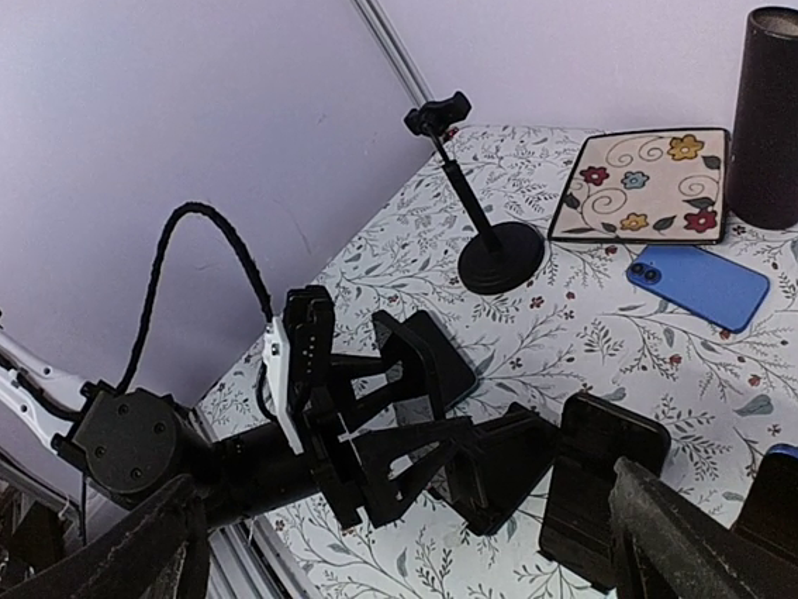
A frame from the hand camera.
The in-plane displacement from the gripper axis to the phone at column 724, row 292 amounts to 307 millimetres right and 106 millimetres down.
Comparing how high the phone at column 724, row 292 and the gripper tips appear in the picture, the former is higher.
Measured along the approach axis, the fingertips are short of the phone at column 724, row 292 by 271 millimetres.
